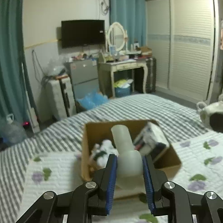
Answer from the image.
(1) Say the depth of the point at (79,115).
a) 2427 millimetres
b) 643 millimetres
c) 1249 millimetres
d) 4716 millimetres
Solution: b
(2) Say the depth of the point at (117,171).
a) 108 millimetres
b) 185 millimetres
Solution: a
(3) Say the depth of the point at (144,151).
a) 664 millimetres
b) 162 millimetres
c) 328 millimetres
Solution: c
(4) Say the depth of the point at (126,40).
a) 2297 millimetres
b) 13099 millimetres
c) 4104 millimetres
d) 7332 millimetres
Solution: a
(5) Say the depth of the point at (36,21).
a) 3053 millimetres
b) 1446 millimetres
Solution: b
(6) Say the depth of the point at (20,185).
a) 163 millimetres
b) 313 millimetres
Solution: b
